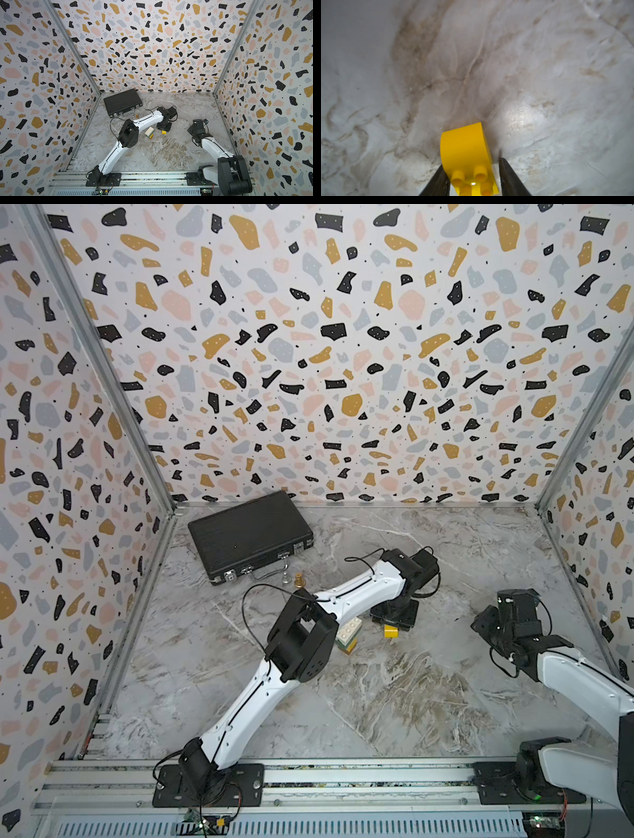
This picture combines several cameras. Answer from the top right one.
What is the Euclidean distance from the gripper fingertips to the yellow half-round lego brick seen at (464, 149)? Around 3.1 centimeters.
